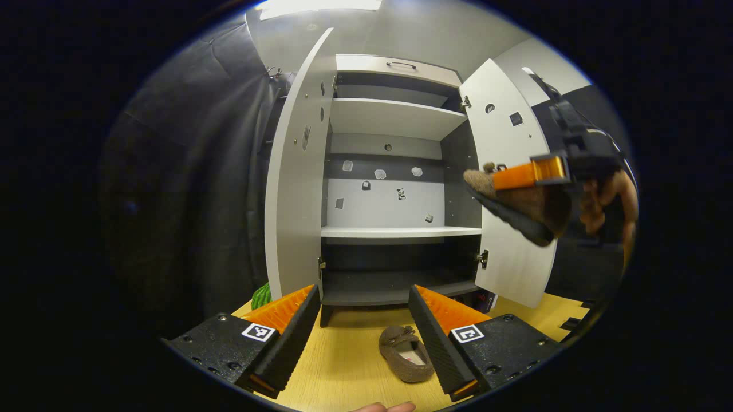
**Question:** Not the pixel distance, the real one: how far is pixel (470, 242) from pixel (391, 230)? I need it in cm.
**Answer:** 26.9 cm

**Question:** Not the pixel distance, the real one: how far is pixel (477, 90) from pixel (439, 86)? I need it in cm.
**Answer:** 17.2 cm

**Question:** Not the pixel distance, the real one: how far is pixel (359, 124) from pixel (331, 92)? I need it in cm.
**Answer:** 22.2 cm

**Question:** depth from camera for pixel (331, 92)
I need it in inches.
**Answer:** 16.6 in

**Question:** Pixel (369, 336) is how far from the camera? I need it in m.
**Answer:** 0.370 m

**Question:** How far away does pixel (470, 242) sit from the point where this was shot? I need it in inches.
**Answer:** 19.9 in

